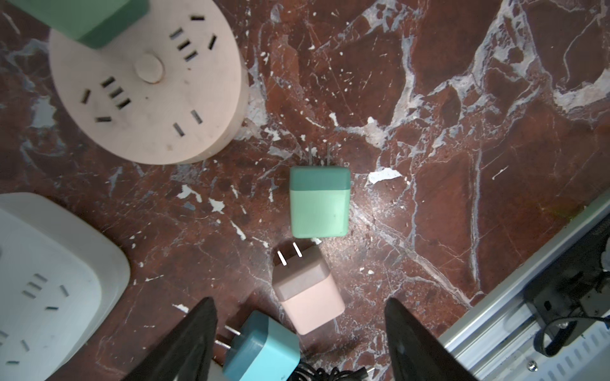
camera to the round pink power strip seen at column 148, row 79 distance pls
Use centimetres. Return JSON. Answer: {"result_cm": 12.1}
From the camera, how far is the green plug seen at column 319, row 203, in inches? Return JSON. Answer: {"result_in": 5.7}
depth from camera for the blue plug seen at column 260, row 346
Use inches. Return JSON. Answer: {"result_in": 6.0}
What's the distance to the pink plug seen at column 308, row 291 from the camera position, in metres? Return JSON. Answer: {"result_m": 0.152}
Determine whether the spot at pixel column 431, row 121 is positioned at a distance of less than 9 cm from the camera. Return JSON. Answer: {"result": false}
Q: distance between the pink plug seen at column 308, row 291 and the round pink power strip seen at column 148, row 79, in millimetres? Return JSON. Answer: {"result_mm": 158}
